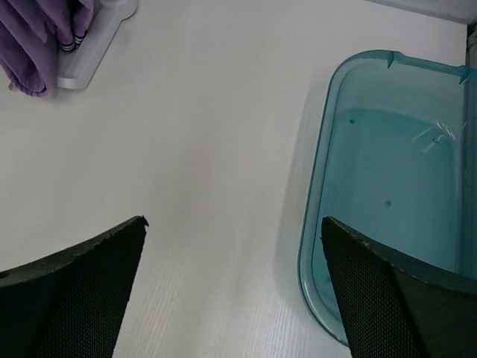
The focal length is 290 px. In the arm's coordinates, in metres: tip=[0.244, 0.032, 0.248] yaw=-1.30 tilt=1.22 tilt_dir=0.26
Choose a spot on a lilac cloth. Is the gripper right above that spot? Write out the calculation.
Lilac cloth: pixel (33, 25)
Going straight down, the gripper lands at: (228, 261)
Gap right in the image ≈ -0.254 m
Gap up in the image ≈ 0.283 m
Image right, in the arm's axes = (cos(yaw), sin(yaw)) = (cos(-1.30), sin(-1.30)) = (0.267, -0.964)
Image up, in the arm's axes = (-sin(yaw), cos(yaw)) = (0.964, 0.267)
Move = gap right · image right + gap up · image up = -0.254 · (0.267, -0.964) + 0.283 · (0.964, 0.267) = (0.205, 0.320) m
Goal = tip + move = (0.244, 0.032) + (0.205, 0.320) = (0.449, 0.352) m
Distance to move = √(0.205² + 0.320²) = 0.380 m
Lined up (within 0.02 m)? 0.380 ≥ 0.02, so no
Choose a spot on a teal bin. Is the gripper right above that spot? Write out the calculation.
Teal bin: pixel (393, 175)
Going straight down, the gripper lands at: (228, 261)
Gap right in the image ≈ 0.236 m
Gap up in the image ≈ 0.119 m
Image right, in the arm's axes = (cos(yaw), sin(yaw)) = (cos(-1.30), sin(-1.30)) = (0.267, -0.964)
Image up, in the arm's axes = (-sin(yaw), cos(yaw)) = (0.964, 0.267)
Move = gap right · image right + gap up · image up = 0.236 · (0.267, -0.964) + 0.119 · (0.964, 0.267) = (0.178, -0.196) m
Goal = tip + move = (0.244, 0.032) + (0.178, -0.196) = (0.422, -0.164) m
Distance to move = √(0.178² + (-0.196)²) = 0.265 m
Lined up (within 0.02 m)? 0.265 ≥ 0.02, so no
